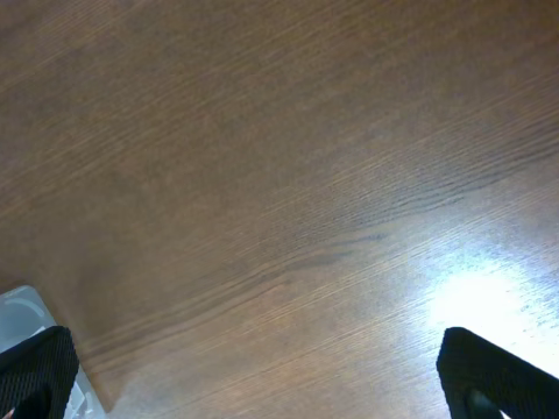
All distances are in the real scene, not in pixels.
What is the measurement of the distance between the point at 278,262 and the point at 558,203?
25.6 cm

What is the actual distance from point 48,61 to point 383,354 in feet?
1.343

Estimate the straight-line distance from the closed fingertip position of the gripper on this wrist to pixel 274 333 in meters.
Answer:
0.282

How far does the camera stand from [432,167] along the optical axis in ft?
1.125

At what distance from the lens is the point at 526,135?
34.1 cm

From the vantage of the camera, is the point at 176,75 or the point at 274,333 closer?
the point at 176,75

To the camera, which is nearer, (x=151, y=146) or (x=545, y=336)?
(x=151, y=146)

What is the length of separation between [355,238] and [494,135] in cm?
14.9

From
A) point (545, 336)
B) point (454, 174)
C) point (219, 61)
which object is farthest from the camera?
point (545, 336)

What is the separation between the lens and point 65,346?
88 millimetres

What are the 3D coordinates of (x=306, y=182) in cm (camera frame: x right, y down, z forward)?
(2.4, -2.5, 34.1)

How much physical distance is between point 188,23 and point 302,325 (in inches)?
11.44

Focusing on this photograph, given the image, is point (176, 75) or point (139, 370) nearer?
point (176, 75)

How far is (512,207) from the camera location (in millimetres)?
351

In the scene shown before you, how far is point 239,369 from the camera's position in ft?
1.209

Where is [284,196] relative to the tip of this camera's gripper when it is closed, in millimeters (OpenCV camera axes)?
(11, -47, 248)

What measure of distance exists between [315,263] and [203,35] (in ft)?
0.737

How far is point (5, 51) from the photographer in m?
0.313

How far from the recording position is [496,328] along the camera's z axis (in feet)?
1.213

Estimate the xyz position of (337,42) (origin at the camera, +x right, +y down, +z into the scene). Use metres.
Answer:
(0.049, -0.142, 0.323)

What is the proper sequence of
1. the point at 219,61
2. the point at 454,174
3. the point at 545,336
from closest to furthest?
the point at 219,61 < the point at 454,174 < the point at 545,336

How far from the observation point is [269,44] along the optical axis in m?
0.321

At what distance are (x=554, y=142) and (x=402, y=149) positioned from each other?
0.133 metres

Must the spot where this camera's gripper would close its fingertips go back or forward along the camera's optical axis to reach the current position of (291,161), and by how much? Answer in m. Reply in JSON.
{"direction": "forward", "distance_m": 0.243}

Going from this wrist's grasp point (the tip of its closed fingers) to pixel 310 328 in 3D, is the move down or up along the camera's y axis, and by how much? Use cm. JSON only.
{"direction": "down", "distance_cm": 8.0}

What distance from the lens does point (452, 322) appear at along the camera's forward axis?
1.205 ft

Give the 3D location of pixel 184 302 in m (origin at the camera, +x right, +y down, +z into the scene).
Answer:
(-0.091, 0.088, 0.356)
